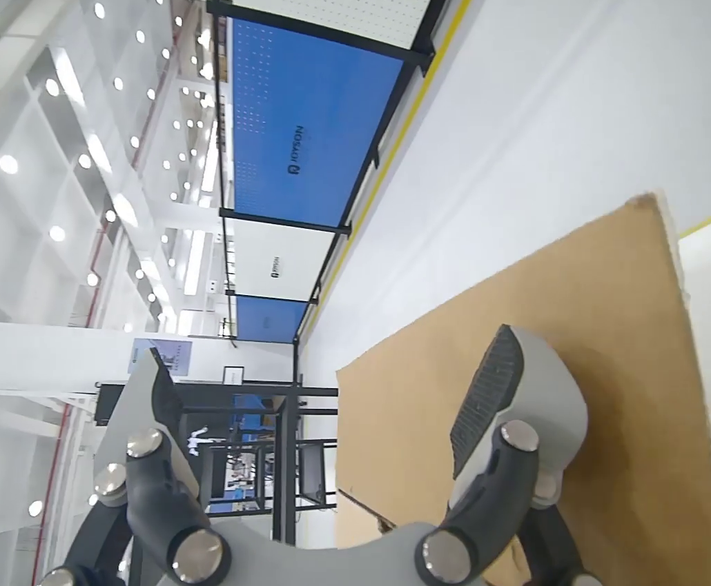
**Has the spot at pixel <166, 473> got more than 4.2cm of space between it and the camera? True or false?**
true

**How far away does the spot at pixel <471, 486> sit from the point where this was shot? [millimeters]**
72mm

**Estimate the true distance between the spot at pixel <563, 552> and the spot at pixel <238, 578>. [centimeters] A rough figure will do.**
7cm

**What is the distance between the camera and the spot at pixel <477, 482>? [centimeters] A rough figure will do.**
7cm

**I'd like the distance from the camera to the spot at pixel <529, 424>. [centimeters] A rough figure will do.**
8cm

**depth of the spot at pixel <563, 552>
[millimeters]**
72mm

